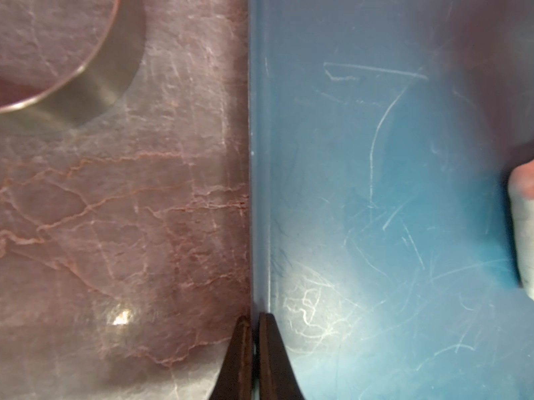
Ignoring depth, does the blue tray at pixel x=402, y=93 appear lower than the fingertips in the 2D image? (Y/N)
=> N.
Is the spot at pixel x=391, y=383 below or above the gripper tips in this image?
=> In the image, the spot at pixel x=391, y=383 is below the gripper tips.
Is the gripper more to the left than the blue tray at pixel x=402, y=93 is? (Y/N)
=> Y
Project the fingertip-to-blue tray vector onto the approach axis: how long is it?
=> It's 4.7cm.
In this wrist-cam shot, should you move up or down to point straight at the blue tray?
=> Move the hand up.
